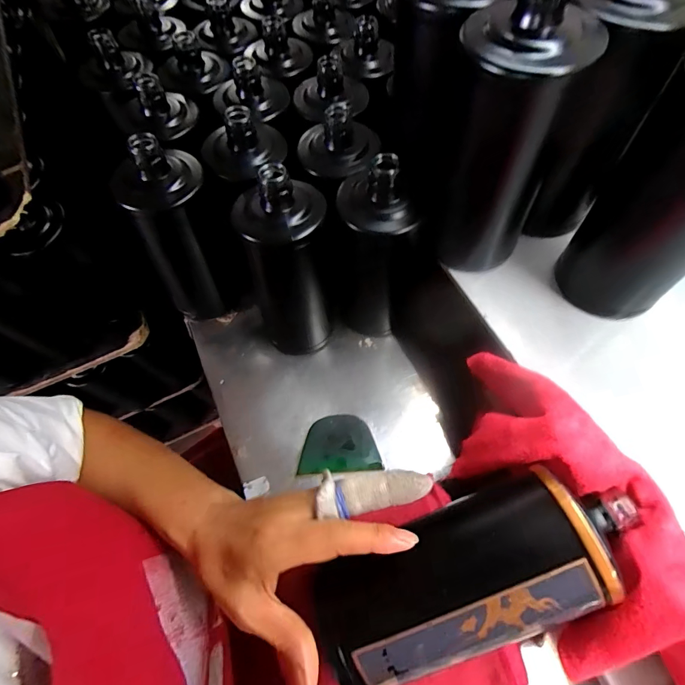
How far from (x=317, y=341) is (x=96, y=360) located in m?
0.347

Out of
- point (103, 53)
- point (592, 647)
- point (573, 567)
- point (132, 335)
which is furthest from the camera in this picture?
point (132, 335)

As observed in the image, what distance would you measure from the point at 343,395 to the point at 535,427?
203mm

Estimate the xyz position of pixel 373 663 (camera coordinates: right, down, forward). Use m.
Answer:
(0.017, 0.180, 0.220)

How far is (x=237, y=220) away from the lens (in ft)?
1.041

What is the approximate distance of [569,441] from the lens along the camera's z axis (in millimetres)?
247

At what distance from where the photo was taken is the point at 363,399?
0.420 metres

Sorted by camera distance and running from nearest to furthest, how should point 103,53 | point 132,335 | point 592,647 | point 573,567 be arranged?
point 573,567, point 592,647, point 103,53, point 132,335

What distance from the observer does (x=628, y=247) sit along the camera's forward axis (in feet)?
0.925

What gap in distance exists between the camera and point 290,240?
12.16 inches

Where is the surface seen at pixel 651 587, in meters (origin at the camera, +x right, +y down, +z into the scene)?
(0.171, 0.136, 0.218)

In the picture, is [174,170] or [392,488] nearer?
[392,488]

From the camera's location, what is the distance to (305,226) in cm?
31.1

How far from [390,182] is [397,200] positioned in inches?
0.81

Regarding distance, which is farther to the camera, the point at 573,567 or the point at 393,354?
the point at 393,354

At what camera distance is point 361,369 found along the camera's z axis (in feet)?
1.436

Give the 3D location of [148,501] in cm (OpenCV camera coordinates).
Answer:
(-14.3, 11.7, 28.8)

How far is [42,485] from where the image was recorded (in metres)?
0.247

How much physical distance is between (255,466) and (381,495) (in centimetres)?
19.5

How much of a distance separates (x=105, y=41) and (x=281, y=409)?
1.396ft

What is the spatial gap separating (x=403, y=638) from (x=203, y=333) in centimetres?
35.9

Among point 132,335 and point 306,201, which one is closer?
point 306,201

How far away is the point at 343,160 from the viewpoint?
35.3cm
